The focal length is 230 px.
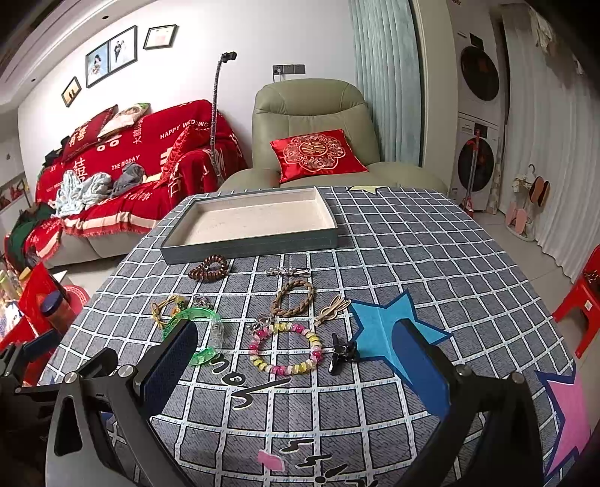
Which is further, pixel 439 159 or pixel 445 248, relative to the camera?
pixel 439 159

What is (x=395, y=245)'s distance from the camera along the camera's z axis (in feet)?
1.161

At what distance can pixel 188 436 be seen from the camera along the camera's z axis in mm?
139

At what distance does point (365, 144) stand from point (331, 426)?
142.8cm

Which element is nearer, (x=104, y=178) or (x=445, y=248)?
(x=445, y=248)

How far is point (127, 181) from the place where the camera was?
48.75 inches

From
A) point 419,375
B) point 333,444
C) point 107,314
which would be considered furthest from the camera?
point 107,314

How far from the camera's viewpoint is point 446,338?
0.665ft

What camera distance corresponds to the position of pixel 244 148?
1679 millimetres

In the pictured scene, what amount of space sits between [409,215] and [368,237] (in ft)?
0.488

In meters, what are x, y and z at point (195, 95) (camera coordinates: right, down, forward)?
(-0.799, -1.304, 1.411)

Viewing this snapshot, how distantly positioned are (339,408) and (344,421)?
13mm

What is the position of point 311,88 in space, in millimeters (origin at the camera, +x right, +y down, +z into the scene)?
(113, -1046, 1159)

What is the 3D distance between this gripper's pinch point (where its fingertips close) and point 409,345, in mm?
66

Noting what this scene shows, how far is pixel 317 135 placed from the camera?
3.644ft

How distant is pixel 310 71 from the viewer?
1410 millimetres

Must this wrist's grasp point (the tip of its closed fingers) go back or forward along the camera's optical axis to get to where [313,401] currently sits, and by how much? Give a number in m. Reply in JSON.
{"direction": "forward", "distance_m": 0.042}

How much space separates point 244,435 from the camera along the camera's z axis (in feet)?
0.478

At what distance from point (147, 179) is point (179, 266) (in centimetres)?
143.2

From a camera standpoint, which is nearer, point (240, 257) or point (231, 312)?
point (231, 312)

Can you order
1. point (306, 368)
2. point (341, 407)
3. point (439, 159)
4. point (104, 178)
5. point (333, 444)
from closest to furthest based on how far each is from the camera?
point (333, 444) < point (341, 407) < point (306, 368) < point (439, 159) < point (104, 178)

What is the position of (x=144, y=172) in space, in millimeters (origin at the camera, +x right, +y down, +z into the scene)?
(-1098, -614, 1366)

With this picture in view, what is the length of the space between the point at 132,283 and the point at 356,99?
1.536 m

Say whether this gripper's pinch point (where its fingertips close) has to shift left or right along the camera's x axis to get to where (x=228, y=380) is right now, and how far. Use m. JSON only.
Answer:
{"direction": "left", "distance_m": 0.063}

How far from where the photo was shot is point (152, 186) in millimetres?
1119

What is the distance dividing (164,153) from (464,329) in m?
1.839

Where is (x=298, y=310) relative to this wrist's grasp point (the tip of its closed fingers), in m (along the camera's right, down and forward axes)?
(0.004, 0.025, 0.125)
